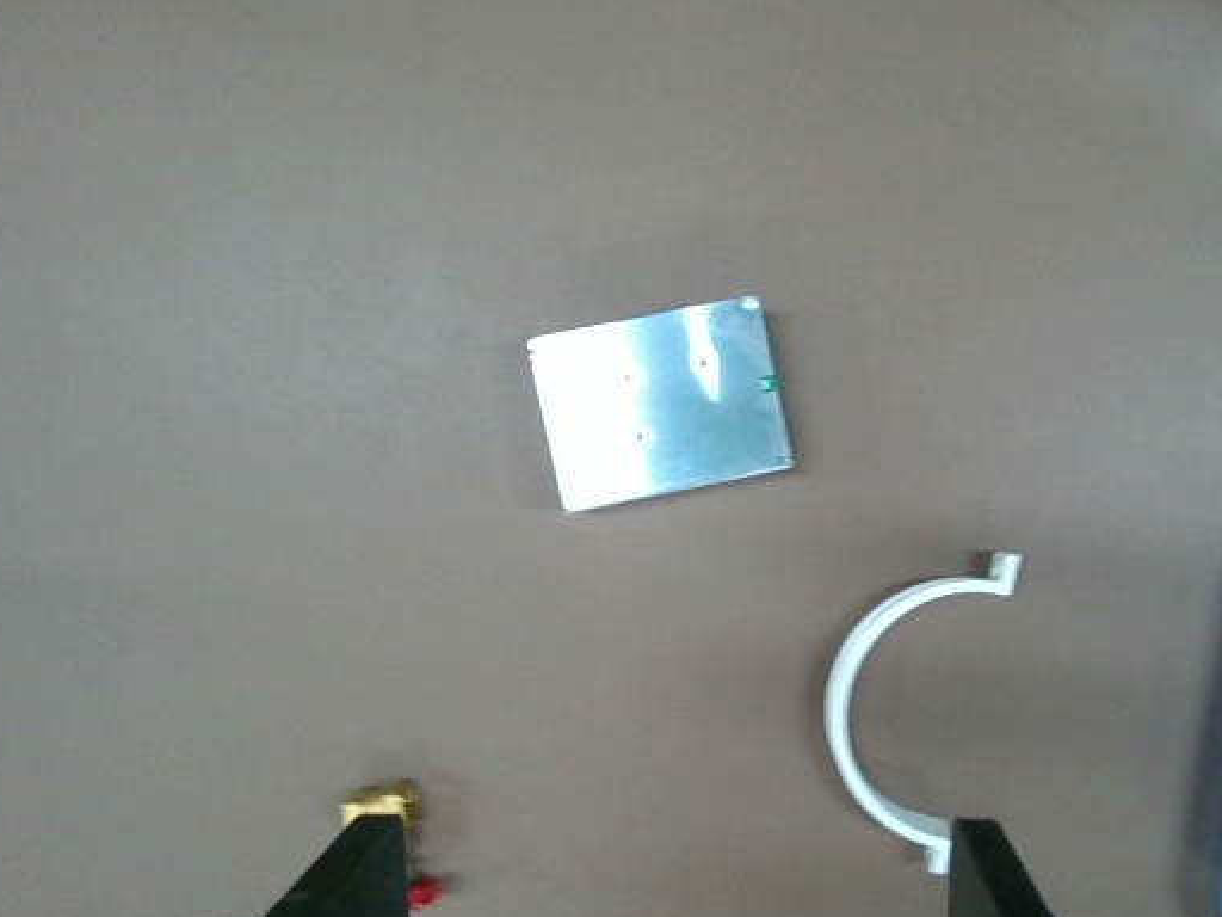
> Hit the brass valve near (x=385, y=796) from its right side, as seen in the image: would it move toward the picture's middle?
no
> If this photo were printed on thin paper and viewed from the back against a light, which side would the brass valve near (x=385, y=796) be on, right or left?
right
> If this photo were cropped to just its left half, would most of the white curved bracket near (x=841, y=712) survive the crop?
no
